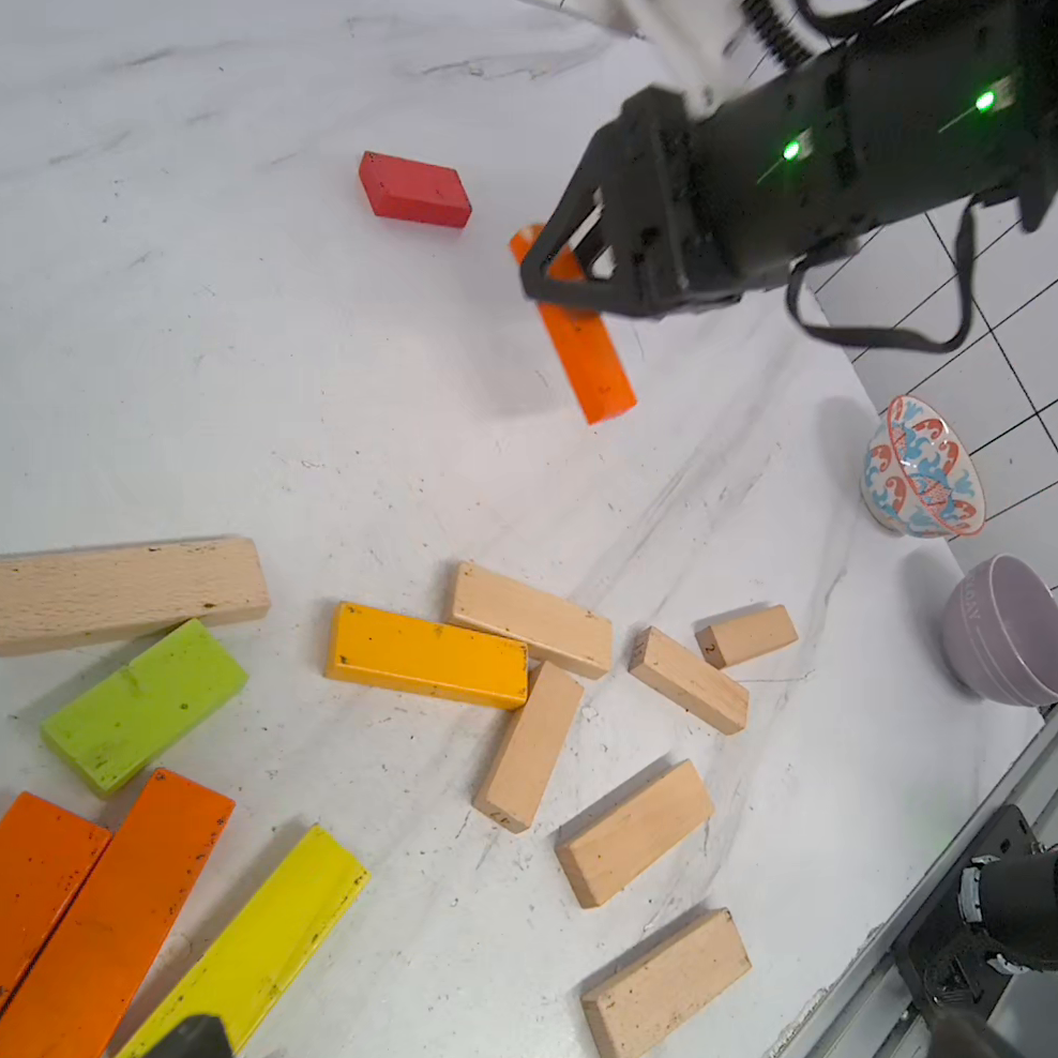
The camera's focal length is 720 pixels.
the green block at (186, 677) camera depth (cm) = 26.3
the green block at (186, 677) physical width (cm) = 3.0
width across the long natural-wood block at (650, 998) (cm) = 3.4
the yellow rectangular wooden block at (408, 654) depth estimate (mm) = 314
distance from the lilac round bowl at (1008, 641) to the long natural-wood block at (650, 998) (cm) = 38.1
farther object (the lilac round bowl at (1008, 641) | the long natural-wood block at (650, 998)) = lilac round bowl
